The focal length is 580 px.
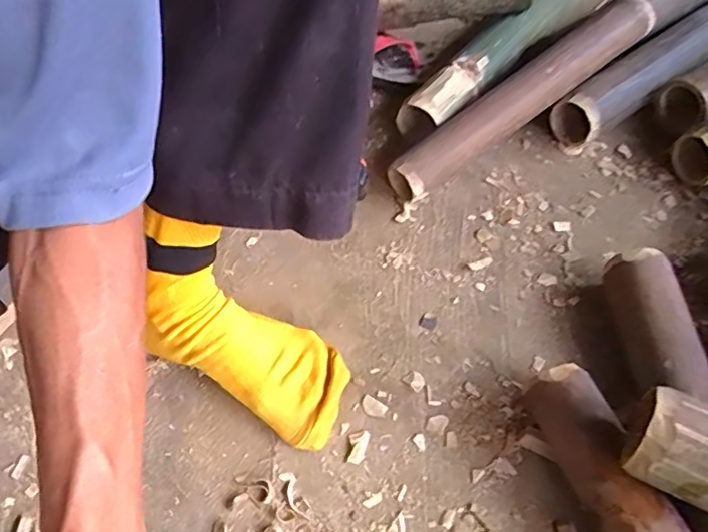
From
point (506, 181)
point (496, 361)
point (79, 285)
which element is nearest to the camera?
point (79, 285)

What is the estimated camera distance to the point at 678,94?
0.603 meters

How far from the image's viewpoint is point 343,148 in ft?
1.106

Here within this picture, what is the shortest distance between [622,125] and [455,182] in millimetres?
181

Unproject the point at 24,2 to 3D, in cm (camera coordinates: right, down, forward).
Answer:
(-12.0, -9.6, 20.6)

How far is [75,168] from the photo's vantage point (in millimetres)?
265

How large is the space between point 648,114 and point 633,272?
22.8 centimetres

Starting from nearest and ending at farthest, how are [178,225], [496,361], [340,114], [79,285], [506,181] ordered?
[79,285] < [340,114] < [178,225] < [496,361] < [506,181]

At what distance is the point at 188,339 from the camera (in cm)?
44.1

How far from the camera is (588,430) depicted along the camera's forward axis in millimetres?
410

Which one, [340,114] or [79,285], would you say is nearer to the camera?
[79,285]

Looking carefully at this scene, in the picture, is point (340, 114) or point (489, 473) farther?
point (489, 473)

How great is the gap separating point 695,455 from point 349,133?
0.891 feet

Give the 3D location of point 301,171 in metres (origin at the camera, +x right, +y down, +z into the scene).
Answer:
(-0.032, -0.056, 0.346)

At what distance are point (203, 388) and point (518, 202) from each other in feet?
1.171

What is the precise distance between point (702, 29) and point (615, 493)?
0.483m

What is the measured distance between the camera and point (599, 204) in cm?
59.0

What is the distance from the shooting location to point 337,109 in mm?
322

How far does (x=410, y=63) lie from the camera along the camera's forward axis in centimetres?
71.3

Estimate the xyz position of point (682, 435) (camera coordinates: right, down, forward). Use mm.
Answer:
(190, 99, 348)

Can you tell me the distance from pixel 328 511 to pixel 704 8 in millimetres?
619

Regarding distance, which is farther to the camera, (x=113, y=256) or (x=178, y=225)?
(x=178, y=225)

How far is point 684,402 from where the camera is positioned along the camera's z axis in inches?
14.24
